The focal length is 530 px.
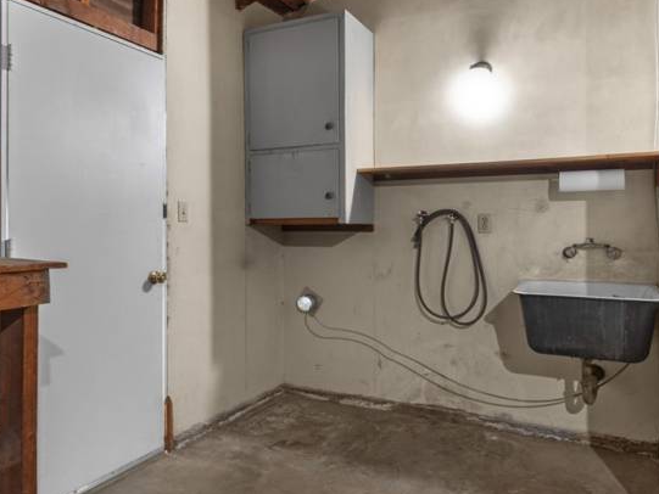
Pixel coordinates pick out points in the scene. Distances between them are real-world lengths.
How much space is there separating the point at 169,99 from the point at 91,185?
721mm

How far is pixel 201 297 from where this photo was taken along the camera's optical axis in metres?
3.00

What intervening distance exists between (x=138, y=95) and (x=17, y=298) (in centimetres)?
137

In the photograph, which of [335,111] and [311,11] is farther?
[311,11]

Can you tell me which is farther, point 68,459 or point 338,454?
point 338,454

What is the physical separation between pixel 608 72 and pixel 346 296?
201 cm

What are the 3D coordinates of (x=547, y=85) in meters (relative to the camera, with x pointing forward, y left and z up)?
(2.99, -1.22, 0.91)

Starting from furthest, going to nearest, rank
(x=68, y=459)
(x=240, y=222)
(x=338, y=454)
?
(x=240, y=222), (x=338, y=454), (x=68, y=459)

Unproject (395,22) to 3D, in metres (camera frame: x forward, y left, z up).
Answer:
(3.38, -0.42, 1.43)

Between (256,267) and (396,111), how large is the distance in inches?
53.3

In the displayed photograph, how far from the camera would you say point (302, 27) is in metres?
3.12

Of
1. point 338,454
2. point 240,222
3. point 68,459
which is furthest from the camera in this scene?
point 240,222

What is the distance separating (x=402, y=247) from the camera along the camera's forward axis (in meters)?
3.42

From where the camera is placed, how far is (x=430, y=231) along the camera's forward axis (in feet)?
10.9

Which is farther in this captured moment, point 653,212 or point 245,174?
point 245,174

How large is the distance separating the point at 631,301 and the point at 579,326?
0.85 feet

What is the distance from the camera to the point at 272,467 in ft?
8.53

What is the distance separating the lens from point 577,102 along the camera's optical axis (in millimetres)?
2923

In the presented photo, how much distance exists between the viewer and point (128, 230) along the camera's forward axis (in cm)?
245

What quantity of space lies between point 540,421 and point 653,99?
1850 mm

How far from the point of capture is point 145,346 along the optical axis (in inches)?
101

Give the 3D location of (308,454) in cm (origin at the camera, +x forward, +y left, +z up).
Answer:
(275, 11, -107)

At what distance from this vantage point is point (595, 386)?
2.82m
